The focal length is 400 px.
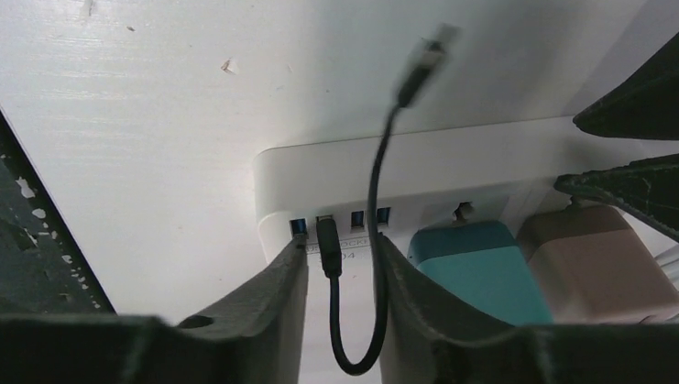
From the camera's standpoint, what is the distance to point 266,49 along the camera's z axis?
4.82 inches

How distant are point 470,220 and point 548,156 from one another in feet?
0.124

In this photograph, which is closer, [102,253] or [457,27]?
[457,27]

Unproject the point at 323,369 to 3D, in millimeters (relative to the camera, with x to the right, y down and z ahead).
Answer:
(-16, 169, 374)

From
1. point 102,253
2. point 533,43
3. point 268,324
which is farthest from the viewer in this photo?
point 102,253

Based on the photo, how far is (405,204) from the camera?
0.467 feet

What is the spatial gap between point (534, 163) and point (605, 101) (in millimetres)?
31

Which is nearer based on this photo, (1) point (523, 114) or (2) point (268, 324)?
(2) point (268, 324)

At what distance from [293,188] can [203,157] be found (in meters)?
0.039

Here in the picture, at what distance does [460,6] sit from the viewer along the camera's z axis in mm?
121

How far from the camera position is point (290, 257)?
0.117 metres

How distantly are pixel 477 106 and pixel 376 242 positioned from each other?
69 mm

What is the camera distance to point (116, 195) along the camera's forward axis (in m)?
0.160

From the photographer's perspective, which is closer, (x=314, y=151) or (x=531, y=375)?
(x=531, y=375)

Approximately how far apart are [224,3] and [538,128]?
0.126 meters

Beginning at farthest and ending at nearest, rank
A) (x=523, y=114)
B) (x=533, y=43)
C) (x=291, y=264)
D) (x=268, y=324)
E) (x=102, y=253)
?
1. (x=102, y=253)
2. (x=523, y=114)
3. (x=533, y=43)
4. (x=291, y=264)
5. (x=268, y=324)

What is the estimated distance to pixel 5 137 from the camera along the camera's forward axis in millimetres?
131

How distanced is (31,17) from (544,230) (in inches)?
7.13

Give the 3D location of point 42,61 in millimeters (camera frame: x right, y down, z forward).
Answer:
(-86, -38, 115)

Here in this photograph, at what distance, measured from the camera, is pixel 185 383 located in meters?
0.044

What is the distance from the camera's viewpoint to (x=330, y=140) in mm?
155

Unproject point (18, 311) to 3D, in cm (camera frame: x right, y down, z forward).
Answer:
(-17.5, 6.5, 21.5)

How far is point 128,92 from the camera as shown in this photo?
0.126 meters
